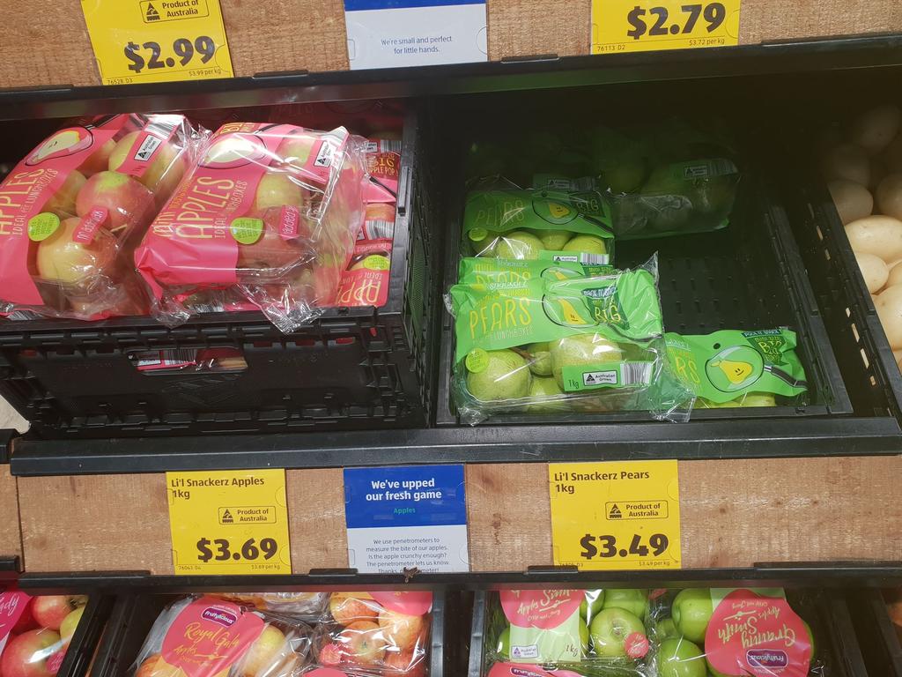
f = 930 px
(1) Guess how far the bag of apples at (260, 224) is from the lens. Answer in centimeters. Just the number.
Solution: 75.2
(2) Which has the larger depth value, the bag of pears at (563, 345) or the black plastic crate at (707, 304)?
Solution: black plastic crate
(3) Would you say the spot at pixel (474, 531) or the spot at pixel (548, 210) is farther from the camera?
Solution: spot at pixel (548, 210)
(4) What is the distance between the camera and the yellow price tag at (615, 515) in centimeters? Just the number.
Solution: 79.8
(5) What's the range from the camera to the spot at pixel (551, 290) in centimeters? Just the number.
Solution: 90.6
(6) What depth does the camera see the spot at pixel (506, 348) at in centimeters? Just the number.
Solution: 88.7
